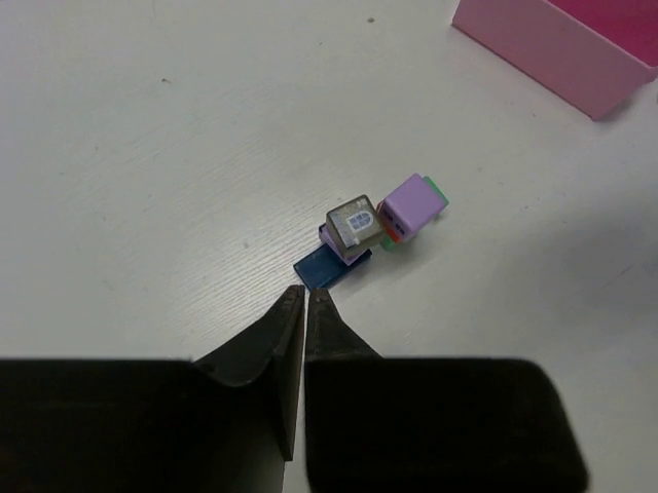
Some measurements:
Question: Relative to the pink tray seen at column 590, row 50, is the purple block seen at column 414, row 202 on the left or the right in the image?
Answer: left

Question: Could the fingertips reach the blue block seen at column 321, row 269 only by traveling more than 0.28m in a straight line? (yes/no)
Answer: No.

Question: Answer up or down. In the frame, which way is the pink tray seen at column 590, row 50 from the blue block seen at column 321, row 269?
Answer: up

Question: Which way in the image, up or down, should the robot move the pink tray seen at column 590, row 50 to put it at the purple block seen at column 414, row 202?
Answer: down

